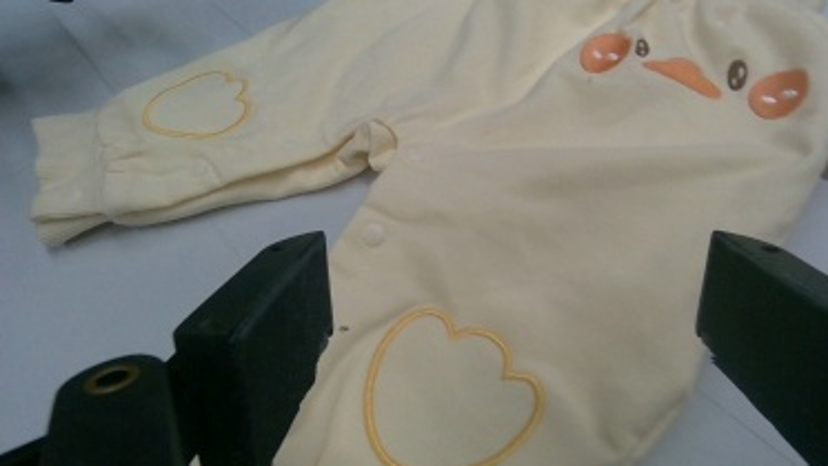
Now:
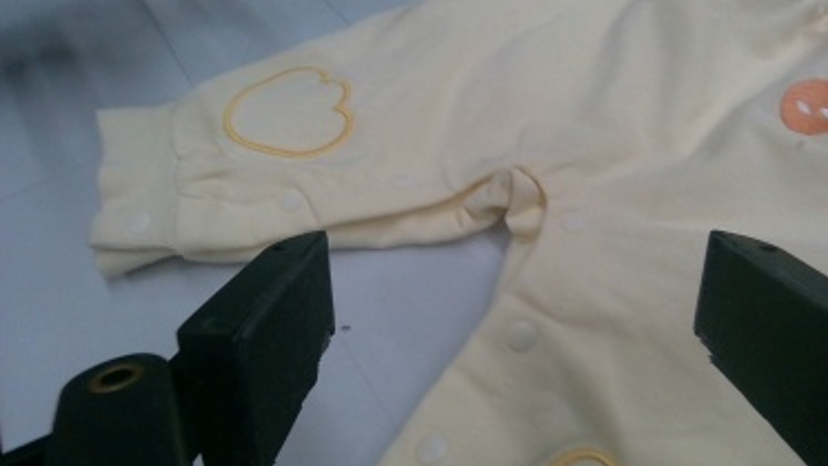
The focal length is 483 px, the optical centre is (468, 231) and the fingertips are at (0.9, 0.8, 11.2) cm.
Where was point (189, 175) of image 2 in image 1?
[113, 156]
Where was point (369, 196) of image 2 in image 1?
[262, 157]
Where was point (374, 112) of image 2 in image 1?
[268, 97]
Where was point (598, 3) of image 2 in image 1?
out of view
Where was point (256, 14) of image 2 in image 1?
[173, 36]
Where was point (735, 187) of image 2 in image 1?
[545, 117]
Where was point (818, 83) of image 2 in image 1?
[608, 36]
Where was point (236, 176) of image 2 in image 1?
[153, 154]
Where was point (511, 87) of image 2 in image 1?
[381, 68]
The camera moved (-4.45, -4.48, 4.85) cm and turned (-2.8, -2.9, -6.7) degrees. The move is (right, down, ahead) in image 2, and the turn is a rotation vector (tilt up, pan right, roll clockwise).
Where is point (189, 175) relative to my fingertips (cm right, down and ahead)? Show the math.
In image 1: (113, 156)
Lens distortion: small
Without the rotation = (113, 156) rotated by (2.8, 2.9, 6.7) degrees = (158, 96)
Parallax in y = 96 - 175 = -79 px
Pixels from centre = 96 - 231 = -135 px
Depth = (focal length × move down - pixels from centre × move ahead) / parallax = (483 × (-4.48) - (-135) × 4.85) / (-79) = (-2163.84 - (-654.75)) / (-79) = -1509.09 / (-79) = 19.1 cm
Right of the camera = (x - centre x) × depth / focal length = (189 - 468) × 19.1 / 483 = -11.0 cm
Down from the camera = (y - centre y) × depth / focal length = (175 - 231) × 19.1 / 483 = -2.2 cm
Offset = (right, down, depth) - fingertips = (-11.0, -2.2, 19.1) - (0.9, 0.8, 11.2) = (-11.9, -3.0, 7.9) cm
Is that point where the fingertips would close? no
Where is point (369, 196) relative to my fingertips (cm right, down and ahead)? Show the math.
In image 1: (262, 157)
Lens distortion: small
Without the rotation = (262, 157) rotated by (2.8, 2.9, 6.7) degrees = (300, 112)
Parallax in y = 112 - 196 = -84 px
Pixels from centre = 112 - 231 = -119 px
Depth = (focal length × move down - pixels from centre × move ahead) / parallax = (483 × (-4.48) - (-119) × 4.85) / (-84) = (-2163.84 - (-577.15)) / (-84) = -1586.69 / (-84) = 18.9 cm
Right of the camera = (x - centre x) × depth / focal length = (369 - 468) × 18.9 / 483 = -3.9 cm
Down from the camera = (y - centre y) × depth / focal length = (196 - 231) × 18.9 / 483 = -1.4 cm
Offset = (right, down, depth) - fingertips = (-3.9, -1.4, 18.9) - (0.9, 0.8, 11.2) = (-4.8, -2.2, 7.7) cm
Is that point where the fingertips would close? no
